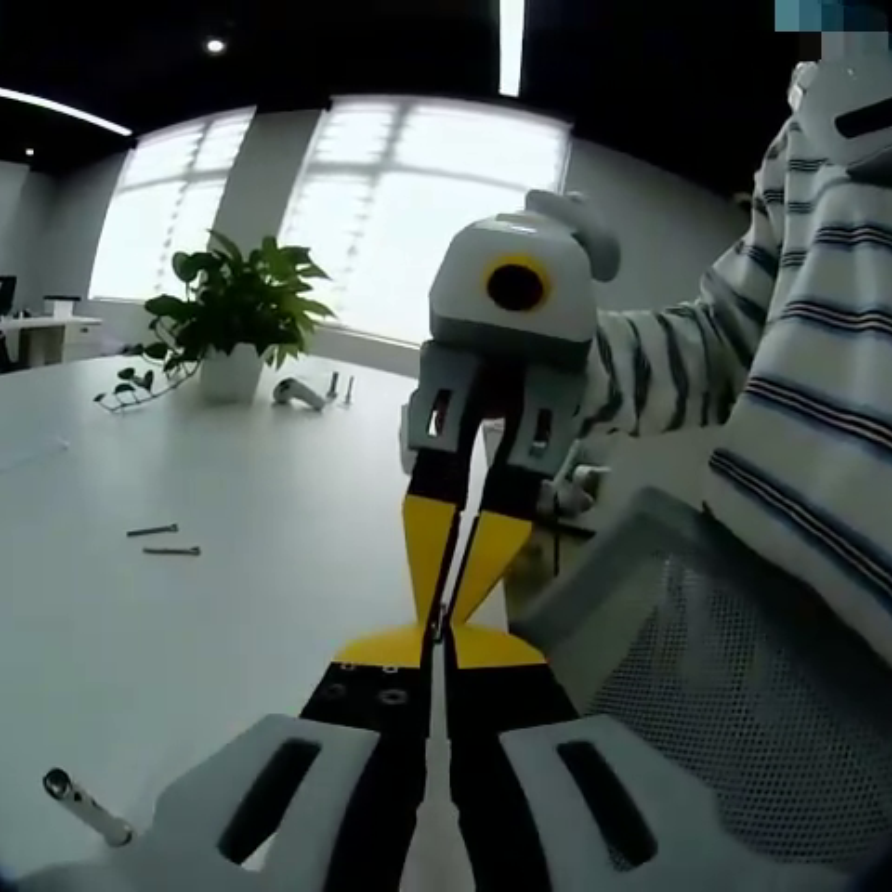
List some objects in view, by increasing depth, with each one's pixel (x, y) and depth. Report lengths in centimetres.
- green potted plant: [236, 313], 65.4 cm
- white cylindrical device: [288, 389], 83.0 cm

